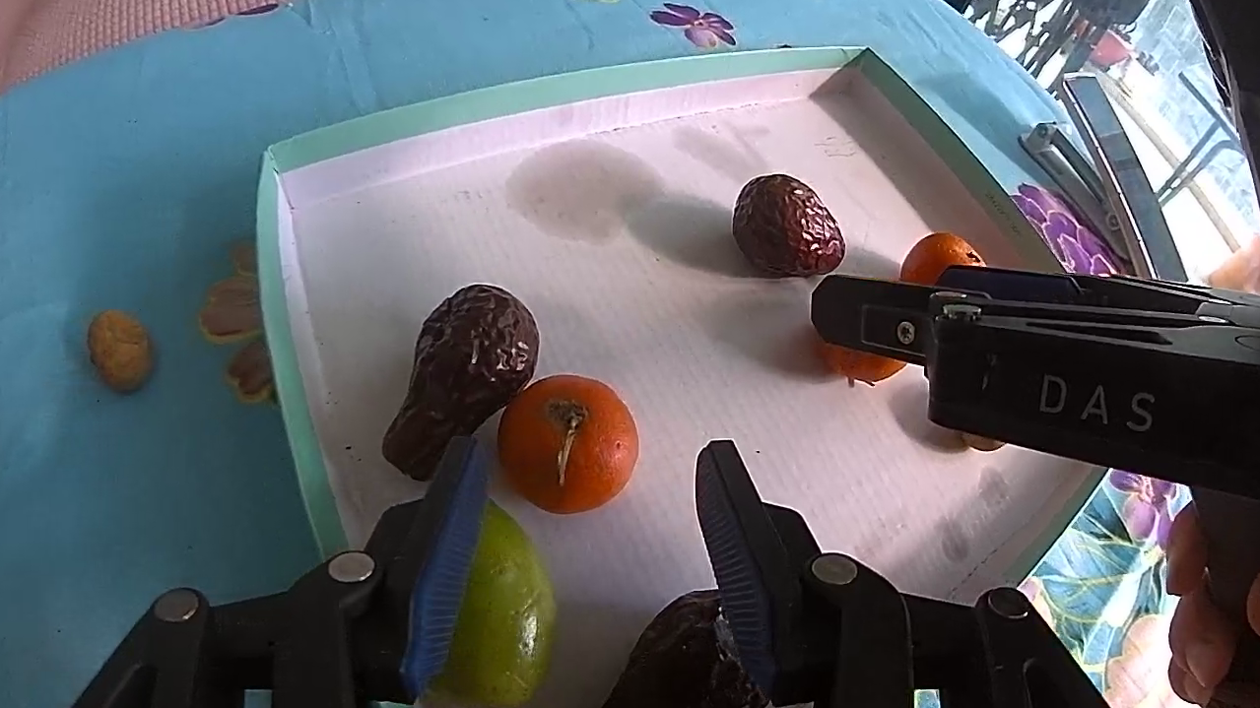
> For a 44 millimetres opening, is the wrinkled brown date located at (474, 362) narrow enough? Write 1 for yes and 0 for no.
1
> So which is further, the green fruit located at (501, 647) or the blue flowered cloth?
the blue flowered cloth
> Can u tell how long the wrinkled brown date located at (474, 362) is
52 millimetres
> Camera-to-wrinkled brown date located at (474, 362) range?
151 millimetres
